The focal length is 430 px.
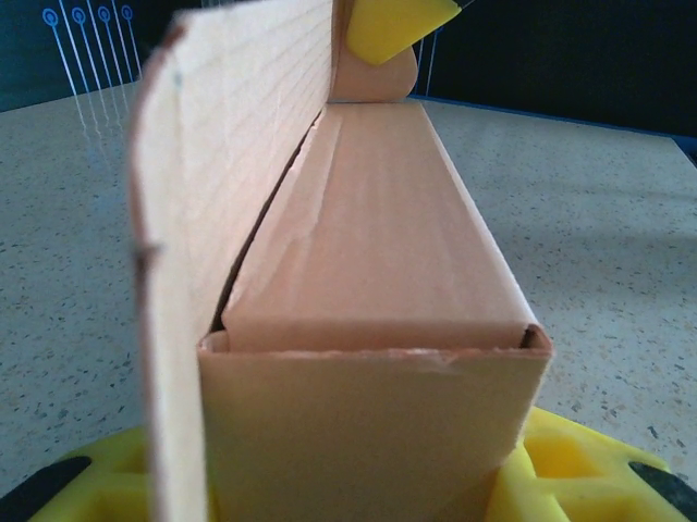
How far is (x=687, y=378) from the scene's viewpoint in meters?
0.191

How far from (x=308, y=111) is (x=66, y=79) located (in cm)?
55.8

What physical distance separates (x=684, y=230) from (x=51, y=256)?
0.430 metres

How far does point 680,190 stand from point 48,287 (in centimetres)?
48.7

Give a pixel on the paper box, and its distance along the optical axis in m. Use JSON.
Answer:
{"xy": [370, 326], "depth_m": 0.050}

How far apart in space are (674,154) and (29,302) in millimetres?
586

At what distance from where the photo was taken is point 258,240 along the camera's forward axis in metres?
0.065

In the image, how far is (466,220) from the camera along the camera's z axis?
0.236ft

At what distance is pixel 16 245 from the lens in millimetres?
253

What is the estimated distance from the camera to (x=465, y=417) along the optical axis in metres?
0.051

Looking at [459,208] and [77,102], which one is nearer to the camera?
[459,208]

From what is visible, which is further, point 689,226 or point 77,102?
point 77,102

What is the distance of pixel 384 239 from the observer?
2.59 inches

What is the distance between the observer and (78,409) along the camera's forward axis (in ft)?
0.536

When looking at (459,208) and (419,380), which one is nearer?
(419,380)

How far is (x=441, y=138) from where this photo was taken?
1.518 ft

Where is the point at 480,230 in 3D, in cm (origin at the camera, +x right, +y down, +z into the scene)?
(2.2, -0.5, 6.9)

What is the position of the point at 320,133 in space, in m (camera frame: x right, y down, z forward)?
(-0.008, -0.036, 0.118)
